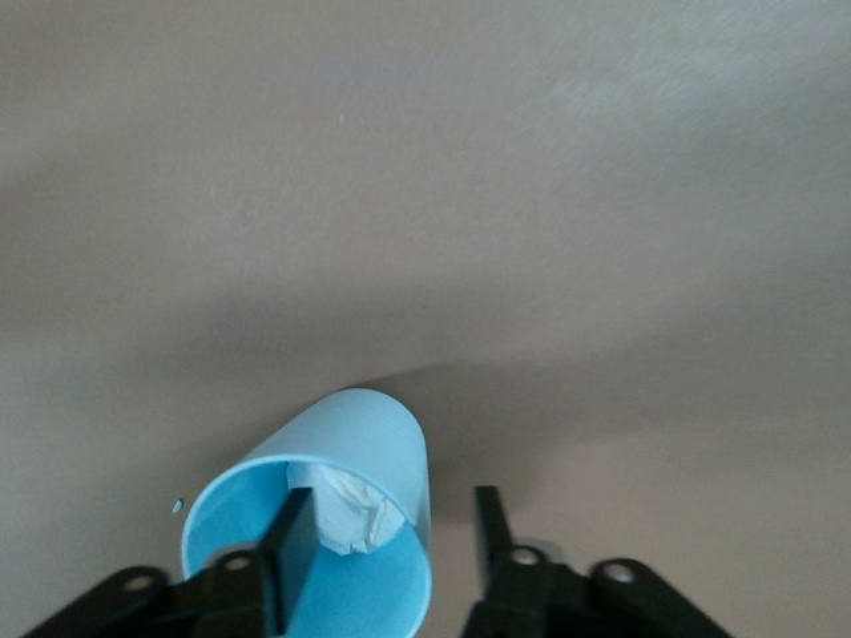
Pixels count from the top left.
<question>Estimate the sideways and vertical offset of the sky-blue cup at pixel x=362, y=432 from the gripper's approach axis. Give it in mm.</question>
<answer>Left by 11 millimetres, up by 22 millimetres</answer>
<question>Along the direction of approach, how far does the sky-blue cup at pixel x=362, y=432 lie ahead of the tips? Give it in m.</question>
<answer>0.009 metres</answer>
